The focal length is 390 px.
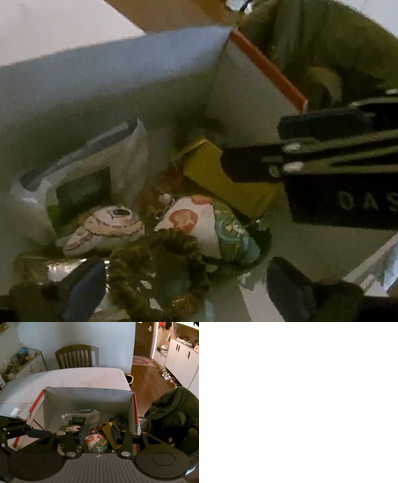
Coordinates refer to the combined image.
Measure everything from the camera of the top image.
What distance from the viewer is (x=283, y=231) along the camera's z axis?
0.31 m

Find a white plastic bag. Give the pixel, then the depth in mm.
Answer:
(74, 179), 250 mm

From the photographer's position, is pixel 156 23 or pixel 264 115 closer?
pixel 264 115

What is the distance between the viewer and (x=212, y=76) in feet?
1.11

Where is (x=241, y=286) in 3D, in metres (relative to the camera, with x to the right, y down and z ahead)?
(0.032, 0.093, 0.275)

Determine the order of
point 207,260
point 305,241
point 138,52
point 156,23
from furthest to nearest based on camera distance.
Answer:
point 156,23
point 305,241
point 138,52
point 207,260

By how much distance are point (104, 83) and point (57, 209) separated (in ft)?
0.31

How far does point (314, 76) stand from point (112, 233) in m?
0.54

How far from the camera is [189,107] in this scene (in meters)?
0.35

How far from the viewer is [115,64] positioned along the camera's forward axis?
26.3cm

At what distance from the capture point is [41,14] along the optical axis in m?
0.43

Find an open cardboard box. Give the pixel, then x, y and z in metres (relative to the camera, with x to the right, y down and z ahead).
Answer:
(52, 102), at (-0.100, -0.041, 0.251)

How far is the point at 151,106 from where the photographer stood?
0.32 m

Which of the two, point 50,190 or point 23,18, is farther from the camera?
point 23,18

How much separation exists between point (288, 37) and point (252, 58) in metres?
0.43

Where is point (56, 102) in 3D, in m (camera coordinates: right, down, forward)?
(-0.098, -0.041, 0.253)

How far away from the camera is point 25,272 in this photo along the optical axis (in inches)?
8.96

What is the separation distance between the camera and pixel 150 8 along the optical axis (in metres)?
1.94

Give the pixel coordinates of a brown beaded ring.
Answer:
[162, 277]

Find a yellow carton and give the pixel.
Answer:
(219, 177)

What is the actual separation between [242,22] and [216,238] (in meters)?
0.59
